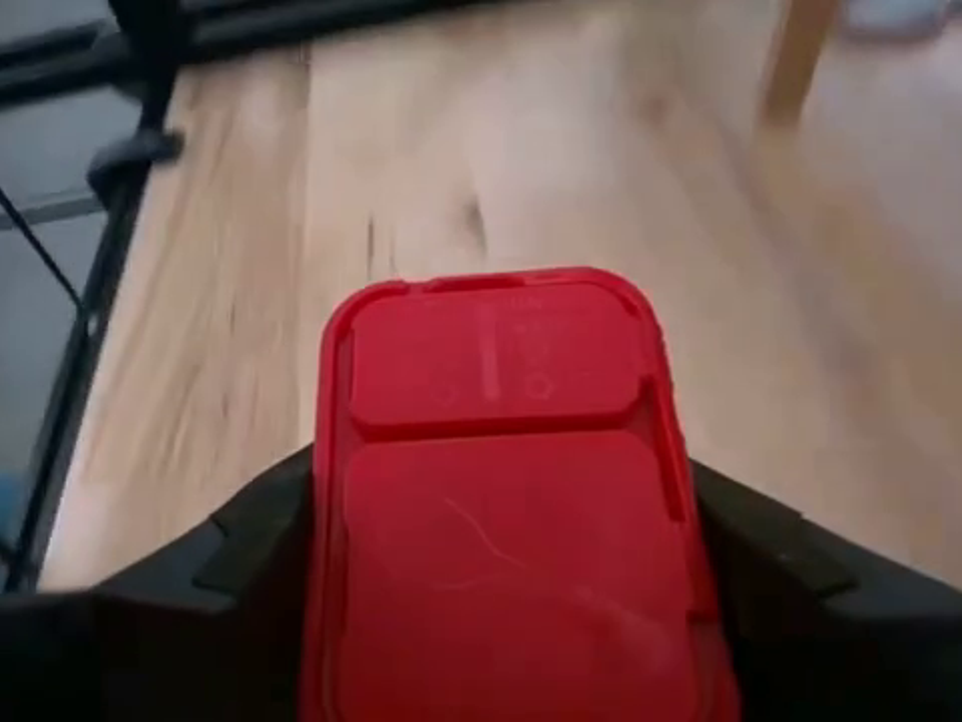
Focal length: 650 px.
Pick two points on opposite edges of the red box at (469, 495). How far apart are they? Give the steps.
Actual size ~ 4.5 cm
Edge pixels: (315, 497), (692, 493)
Apparent size = sqrt((692 - 315)**2 + (497 - 493)**2) = 377 px
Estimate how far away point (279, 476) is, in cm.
8.5
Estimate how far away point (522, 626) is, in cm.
6.7
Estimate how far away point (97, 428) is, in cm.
25.5
